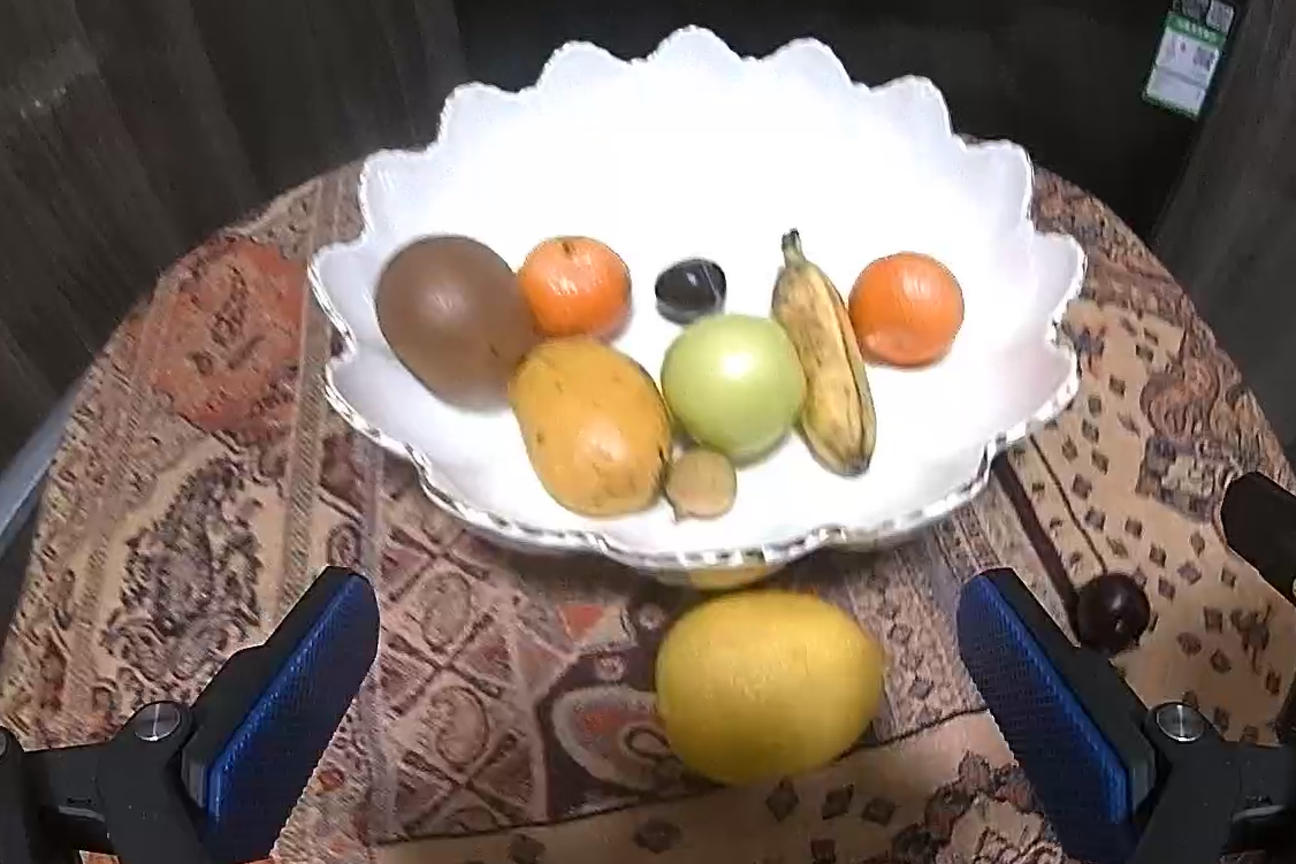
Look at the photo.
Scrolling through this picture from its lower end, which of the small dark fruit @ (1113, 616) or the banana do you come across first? the small dark fruit
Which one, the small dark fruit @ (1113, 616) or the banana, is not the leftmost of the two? the small dark fruit
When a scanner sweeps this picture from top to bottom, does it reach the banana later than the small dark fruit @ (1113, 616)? no
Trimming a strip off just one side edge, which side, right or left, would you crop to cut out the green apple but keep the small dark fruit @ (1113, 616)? left
